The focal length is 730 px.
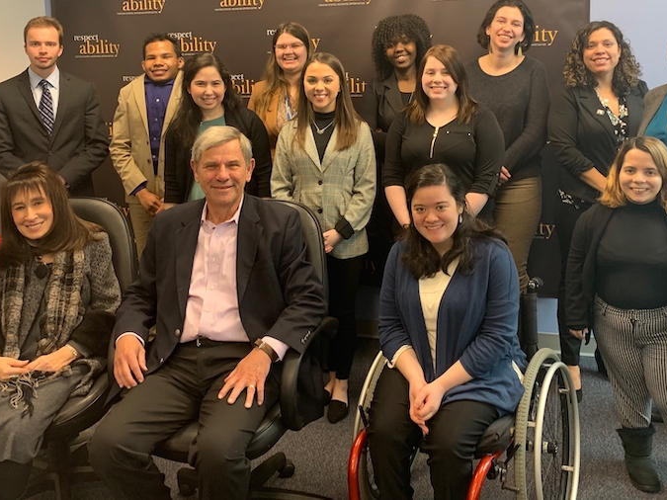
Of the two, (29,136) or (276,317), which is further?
(29,136)

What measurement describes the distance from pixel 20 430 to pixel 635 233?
6.72 ft

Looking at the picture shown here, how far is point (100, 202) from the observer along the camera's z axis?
256 cm

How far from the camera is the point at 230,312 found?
2.29 metres

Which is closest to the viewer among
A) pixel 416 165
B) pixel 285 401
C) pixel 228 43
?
pixel 285 401

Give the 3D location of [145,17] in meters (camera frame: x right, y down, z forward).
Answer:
(-1.06, -1.32, 4.14)

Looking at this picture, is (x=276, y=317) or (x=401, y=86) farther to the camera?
(x=401, y=86)

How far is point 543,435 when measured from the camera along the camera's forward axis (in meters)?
2.66

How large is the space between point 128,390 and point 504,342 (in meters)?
1.12

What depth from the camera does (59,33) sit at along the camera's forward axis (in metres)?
3.40

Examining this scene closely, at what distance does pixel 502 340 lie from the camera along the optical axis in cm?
212

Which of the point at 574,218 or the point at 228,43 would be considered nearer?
the point at 574,218

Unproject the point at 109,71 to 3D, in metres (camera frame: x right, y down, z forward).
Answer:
(-1.30, -1.04, 4.25)

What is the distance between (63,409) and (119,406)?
22 cm

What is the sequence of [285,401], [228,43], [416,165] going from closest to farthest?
[285,401], [416,165], [228,43]

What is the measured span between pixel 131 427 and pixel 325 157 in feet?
4.53

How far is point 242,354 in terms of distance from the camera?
7.40ft

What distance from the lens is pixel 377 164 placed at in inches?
131

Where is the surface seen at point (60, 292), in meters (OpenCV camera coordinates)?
(-0.89, 0.14, 2.38)

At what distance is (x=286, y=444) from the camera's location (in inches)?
117

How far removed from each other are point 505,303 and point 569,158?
1269 millimetres

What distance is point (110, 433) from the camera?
203 centimetres

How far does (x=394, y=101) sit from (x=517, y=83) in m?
0.54
